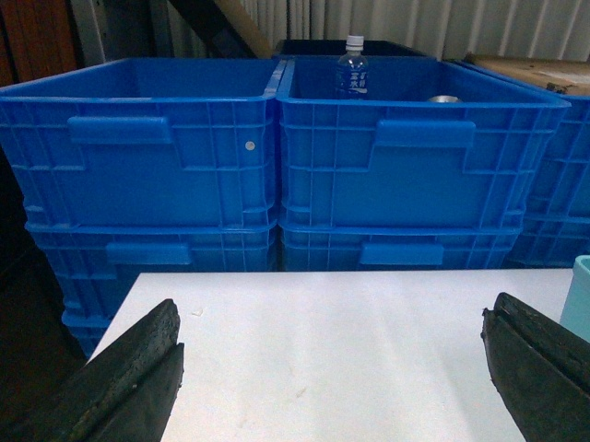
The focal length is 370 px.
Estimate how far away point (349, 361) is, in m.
0.360
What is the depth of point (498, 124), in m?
0.400
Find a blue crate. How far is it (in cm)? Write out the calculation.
Pixel: (392, 160)
Edges: (282, 142), (546, 142)
Span in pixels = 546 - 282 = 264 px
Actual span ≈ 29.7 cm
Depth = focal length * actual span / span in pixels = 370 * 29.7 / 264 = 41.6 cm
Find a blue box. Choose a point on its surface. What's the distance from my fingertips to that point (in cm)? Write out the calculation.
Where the fingertips would meet: pixel (335, 314), depth ≈ 10.0 cm
Blue box: pixel (341, 248), depth ≈ 48.1 cm
Ahead = object depth - fingertip depth = 48.1 - 10.0 = 38.1 cm
Right of the fingertips ≈ 4.1 cm
Down from the fingertips ≈ 0.1 cm
Distance = sqrt(ahead^2 + right^2 + down^2) = sqrt(38.1^2 + 4.1^2 + 0.1^2) = 38.3 cm
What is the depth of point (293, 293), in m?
0.443
